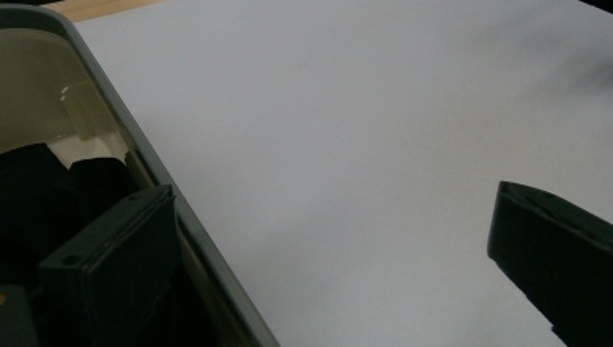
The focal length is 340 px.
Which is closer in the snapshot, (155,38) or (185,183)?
(185,183)

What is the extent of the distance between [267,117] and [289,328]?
0.16 meters

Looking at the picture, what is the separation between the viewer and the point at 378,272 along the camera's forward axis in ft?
0.64

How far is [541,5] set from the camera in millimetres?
460

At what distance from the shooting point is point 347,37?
35.8cm

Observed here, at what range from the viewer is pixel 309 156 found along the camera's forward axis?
245mm

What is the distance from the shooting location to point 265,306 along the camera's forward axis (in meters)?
0.17

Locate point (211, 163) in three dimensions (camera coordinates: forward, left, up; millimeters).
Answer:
(232, 65, 7)

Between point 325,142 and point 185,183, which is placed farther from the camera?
point 325,142

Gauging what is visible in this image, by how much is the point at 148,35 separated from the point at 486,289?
348 mm

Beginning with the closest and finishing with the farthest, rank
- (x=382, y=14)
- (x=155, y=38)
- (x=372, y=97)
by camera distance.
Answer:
(x=372, y=97), (x=155, y=38), (x=382, y=14)

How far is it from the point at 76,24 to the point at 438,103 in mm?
352

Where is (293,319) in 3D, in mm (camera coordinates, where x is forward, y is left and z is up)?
(173, 7, -74)

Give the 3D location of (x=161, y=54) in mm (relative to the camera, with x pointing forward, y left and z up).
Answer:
(307, 133, 109)

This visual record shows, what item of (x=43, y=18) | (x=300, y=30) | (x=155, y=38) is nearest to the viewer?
(x=43, y=18)

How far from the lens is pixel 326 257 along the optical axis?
197 millimetres

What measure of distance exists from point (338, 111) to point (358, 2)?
0.677 ft

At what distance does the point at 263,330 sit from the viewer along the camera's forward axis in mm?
90

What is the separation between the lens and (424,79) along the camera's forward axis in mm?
323

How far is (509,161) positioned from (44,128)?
1.084ft

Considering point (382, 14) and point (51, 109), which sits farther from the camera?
point (382, 14)

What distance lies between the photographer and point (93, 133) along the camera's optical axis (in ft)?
0.75

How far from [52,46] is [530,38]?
1.511ft
